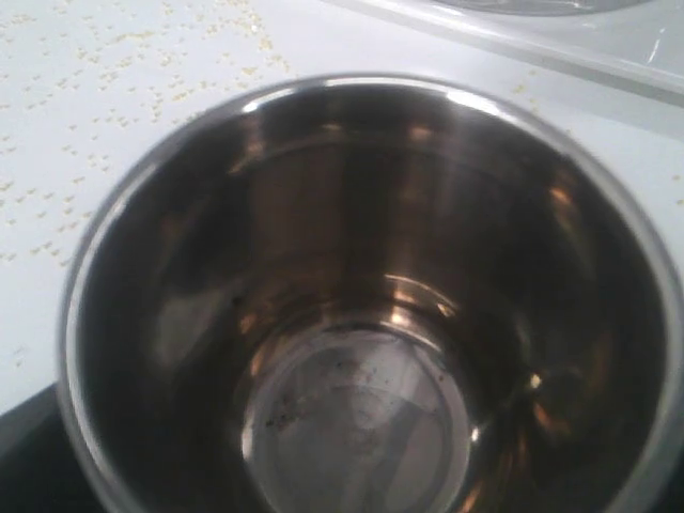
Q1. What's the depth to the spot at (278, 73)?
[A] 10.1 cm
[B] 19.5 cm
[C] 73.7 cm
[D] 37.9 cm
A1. [B]

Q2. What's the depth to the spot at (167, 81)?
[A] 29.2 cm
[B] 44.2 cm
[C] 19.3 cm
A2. [C]

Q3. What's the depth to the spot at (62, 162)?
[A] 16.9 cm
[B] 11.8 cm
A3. [A]

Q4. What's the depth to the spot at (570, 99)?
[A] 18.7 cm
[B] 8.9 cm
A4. [A]

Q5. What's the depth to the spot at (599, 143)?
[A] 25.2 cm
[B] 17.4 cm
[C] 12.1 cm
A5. [B]

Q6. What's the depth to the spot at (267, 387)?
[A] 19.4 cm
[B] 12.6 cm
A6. [B]

